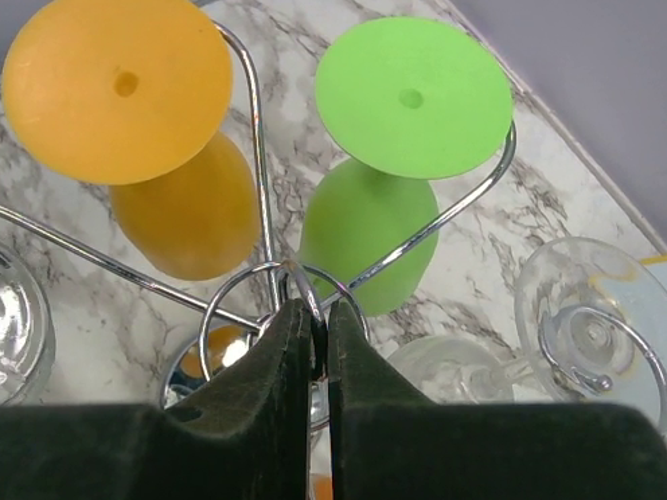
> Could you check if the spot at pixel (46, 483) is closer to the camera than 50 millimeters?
Yes
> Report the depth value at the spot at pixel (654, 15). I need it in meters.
It's roughly 0.484 meters from the lens.
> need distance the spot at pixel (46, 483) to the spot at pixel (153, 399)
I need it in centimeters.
Approximately 46.3 centimeters.
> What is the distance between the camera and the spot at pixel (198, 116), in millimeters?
Estimated at 176 millimeters.
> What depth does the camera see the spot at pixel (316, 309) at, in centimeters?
Estimated at 13.2 centimeters.
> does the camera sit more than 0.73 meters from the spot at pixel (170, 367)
No
